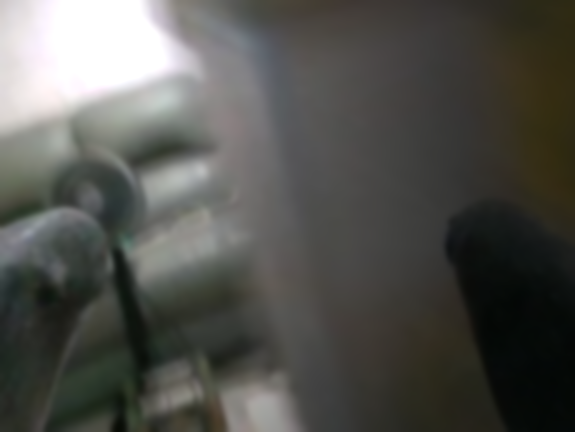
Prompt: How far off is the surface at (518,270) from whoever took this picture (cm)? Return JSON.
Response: {"value_cm": 8.2}

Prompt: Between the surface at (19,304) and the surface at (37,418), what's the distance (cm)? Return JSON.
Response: {"value_cm": 2.0}

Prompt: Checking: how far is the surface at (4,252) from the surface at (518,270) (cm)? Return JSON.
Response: {"value_cm": 7.1}

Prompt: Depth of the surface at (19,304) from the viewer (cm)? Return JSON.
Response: {"value_cm": 6.9}

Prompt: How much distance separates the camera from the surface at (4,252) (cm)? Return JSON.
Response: {"value_cm": 7.5}

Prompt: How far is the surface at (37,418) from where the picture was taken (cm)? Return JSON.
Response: {"value_cm": 7.8}

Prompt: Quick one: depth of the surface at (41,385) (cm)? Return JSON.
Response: {"value_cm": 7.8}

